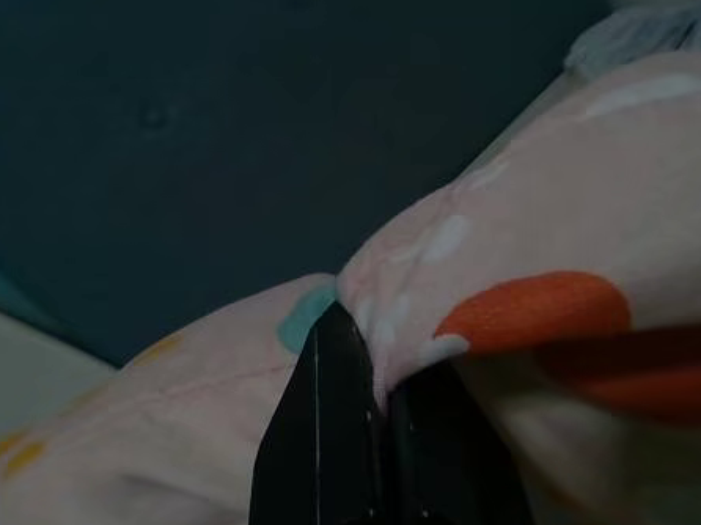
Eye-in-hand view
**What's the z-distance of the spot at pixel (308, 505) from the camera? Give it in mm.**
about 68 mm

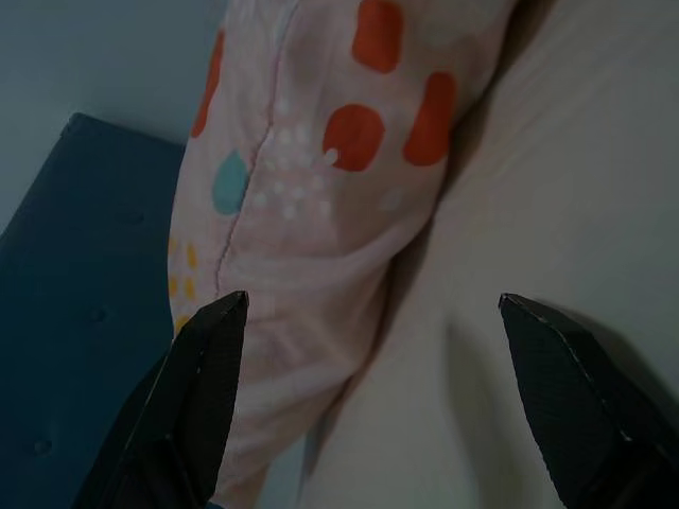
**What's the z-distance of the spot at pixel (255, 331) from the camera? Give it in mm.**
about 225 mm

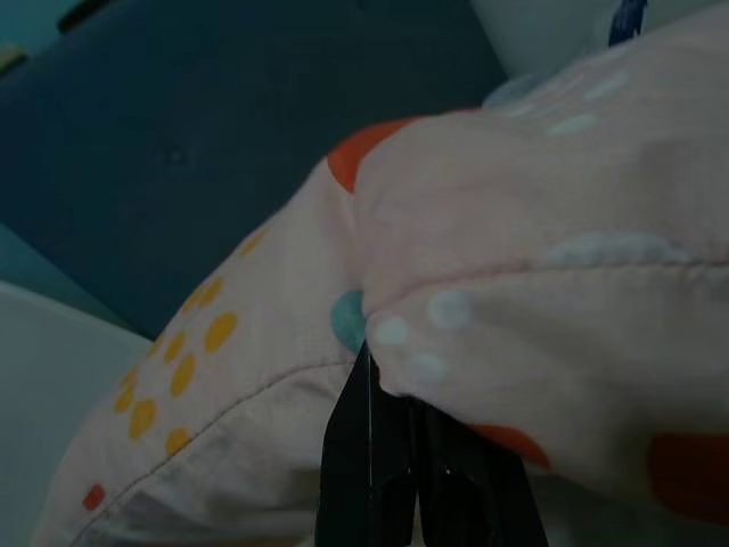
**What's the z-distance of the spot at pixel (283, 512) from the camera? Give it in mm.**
about 128 mm

